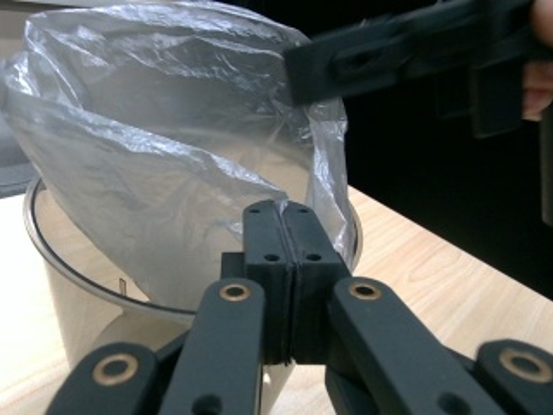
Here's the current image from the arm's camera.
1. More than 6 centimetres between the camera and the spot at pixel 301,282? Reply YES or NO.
YES
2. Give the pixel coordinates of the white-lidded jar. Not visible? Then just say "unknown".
unknown
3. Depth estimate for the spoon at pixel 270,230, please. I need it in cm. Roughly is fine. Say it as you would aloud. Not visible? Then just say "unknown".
unknown
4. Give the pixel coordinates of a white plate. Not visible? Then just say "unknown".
unknown
